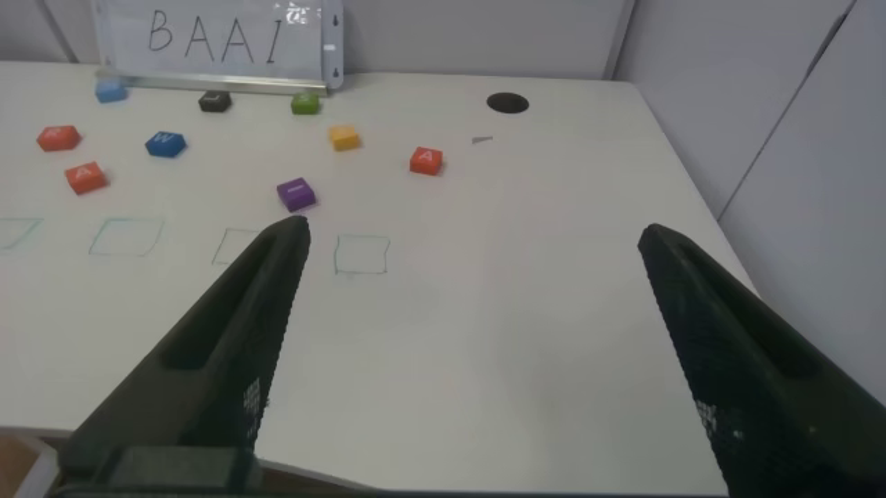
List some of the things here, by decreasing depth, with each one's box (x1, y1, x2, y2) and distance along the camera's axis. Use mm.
1. small whiteboard: [93, 0, 343, 93], 609 mm
2. blue block: [96, 79, 127, 104], 597 mm
3. green block: [291, 93, 320, 115], 583 mm
4. black block: [199, 91, 231, 112], 581 mm
5. yellow block: [328, 126, 361, 151], 529 mm
6. red block: [37, 126, 80, 152], 519 mm
7. blue block: [145, 131, 187, 158], 513 mm
8. red block: [410, 147, 443, 176], 502 mm
9. red block: [65, 162, 107, 195], 467 mm
10. purple block: [277, 178, 316, 212], 457 mm

